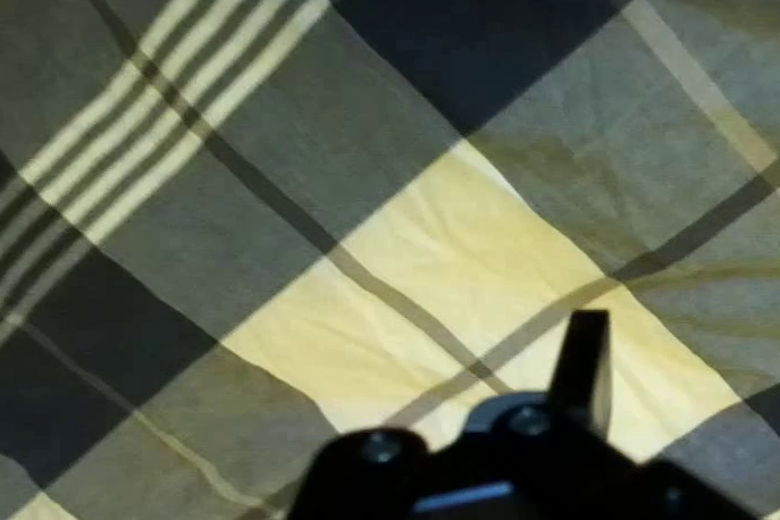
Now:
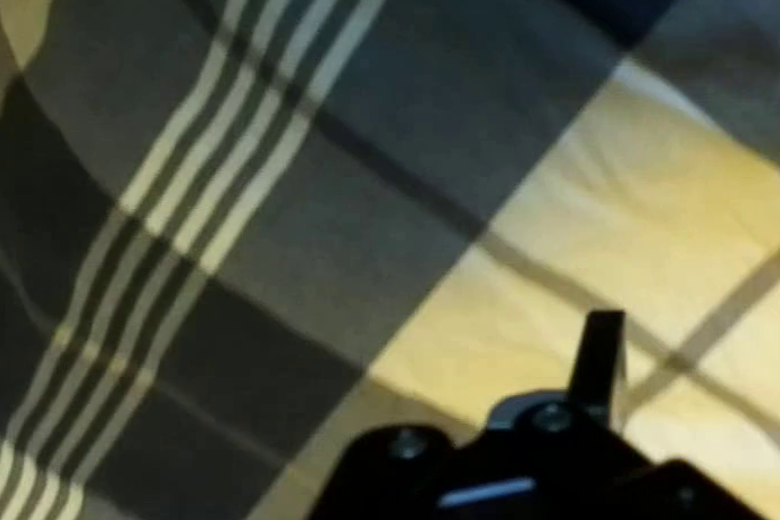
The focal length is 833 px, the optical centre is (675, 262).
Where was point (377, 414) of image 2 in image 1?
[226, 379]
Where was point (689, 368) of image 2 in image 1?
[488, 374]
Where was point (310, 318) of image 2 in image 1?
[176, 292]
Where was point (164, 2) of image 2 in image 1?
[90, 27]
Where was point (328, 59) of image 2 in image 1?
[225, 97]
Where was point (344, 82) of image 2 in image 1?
[236, 116]
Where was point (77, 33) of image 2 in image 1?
[8, 35]
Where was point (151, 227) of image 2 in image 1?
[46, 198]
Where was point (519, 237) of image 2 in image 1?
[364, 256]
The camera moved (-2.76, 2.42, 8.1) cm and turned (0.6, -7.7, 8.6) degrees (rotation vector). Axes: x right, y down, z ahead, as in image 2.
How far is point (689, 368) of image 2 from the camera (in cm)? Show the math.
Same point in image 1: (488, 374)
Lens distortion: small
With the camera's turn undone = (488, 374) rotated by (-0.6, 7.7, -8.6) degrees = (621, 399)
Parallax in x = 621 - 689 = -68 px
Pixels from centre = 621 - 675 = -54 px
Depth = (focal length * move right - pixels from centre * move ahead) / parallax = (833 * (-2.76) - (-54) * 8.1) / (-68) = (-2299.08 - (-437.4)) / (-68) = -1861.68 / (-68) = 27.4 cm
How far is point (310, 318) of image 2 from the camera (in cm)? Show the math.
Same point in image 1: (176, 292)
Lens distortion: small
With the camera's turn undone = (176, 292) rotated by (-0.6, 7.7, -8.6) degrees = (327, 360)
Parallax in y = 360 - 318 = 42 px
Pixels from centre = 360 - 262 = 98 px
Depth = (focal length * move down - pixels from centre * move ahead) / parallax = (833 * 2.42 - 98 * 8.1) / 42 = (2015.86 - 793.8) / 42 = 1222.06 / 42 = 29.1 cm
